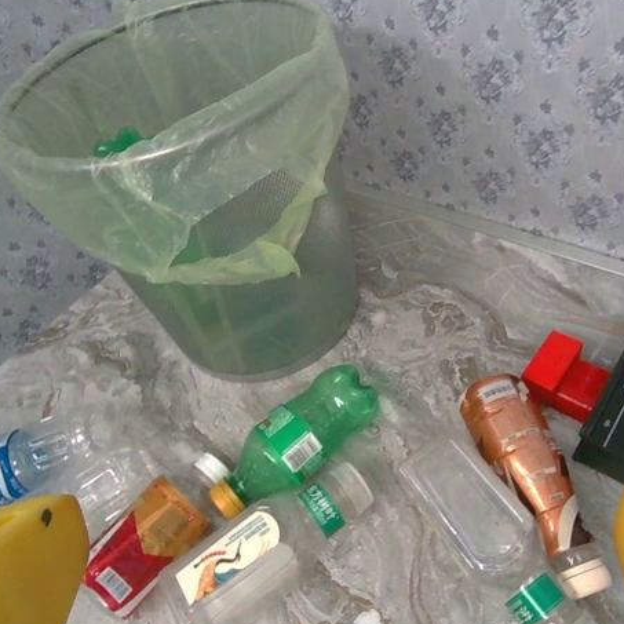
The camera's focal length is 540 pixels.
- If the gripper needs to retreat from the copper-orange bottle at pixel <506, 423>, does it go left or right from the camera's viewpoint?
= left
- From the camera's view, which side of the red block at pixel <565, 382> faces away from the green bottle at pixel <305, 430>, left or right, so a sideways reach there won't hit the green bottle at pixel <305, 430>?
= right
- To move the copper-orange bottle at pixel <506, 423> away from the middle of the image, do I slide it right or left?
= right
- Someone behind the camera has a finger on the green bottle at pixel <305, 430>. Should I tell them to slide it left or right to reach the red block at pixel <565, 382>?
= right
